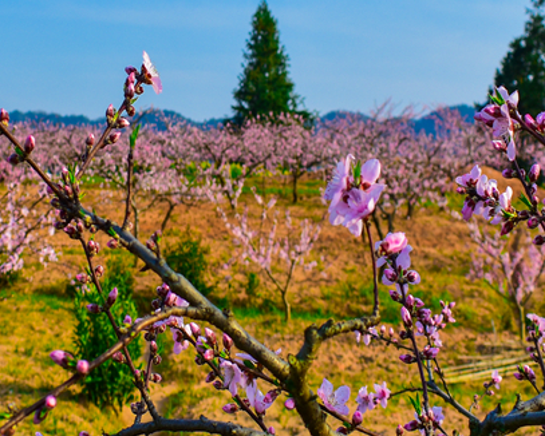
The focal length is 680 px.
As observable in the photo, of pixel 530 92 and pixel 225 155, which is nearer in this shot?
pixel 225 155

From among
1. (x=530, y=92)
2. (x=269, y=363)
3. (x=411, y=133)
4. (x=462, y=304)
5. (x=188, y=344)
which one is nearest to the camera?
(x=269, y=363)

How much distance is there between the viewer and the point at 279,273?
13.4 meters

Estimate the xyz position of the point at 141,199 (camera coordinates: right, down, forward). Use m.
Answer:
(-3.27, -0.46, 16.80)

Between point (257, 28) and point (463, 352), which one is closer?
point (463, 352)

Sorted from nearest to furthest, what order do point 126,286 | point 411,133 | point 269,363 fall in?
1. point 269,363
2. point 126,286
3. point 411,133

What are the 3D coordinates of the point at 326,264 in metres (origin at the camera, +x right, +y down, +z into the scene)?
(0.93, 0.80, 13.85)

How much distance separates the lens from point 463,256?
15382 mm

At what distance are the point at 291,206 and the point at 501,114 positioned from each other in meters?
17.1

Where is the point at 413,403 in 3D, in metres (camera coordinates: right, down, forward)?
(0.50, 0.67, 2.87)

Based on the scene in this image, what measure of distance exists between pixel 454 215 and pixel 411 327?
1662 cm

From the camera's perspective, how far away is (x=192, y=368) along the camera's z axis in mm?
8896

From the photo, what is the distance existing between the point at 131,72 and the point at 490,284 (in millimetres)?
12608

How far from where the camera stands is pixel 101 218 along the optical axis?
4.75 ft

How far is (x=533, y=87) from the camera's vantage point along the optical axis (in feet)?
144

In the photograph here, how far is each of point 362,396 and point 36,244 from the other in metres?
9.77

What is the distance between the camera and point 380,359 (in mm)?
9994

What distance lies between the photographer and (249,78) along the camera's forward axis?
4681 cm

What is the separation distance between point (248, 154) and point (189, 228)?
993 cm

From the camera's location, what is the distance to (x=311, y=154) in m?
22.4

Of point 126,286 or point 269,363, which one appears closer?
point 269,363

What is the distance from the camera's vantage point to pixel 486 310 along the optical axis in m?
12.8

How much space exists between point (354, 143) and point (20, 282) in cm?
1048
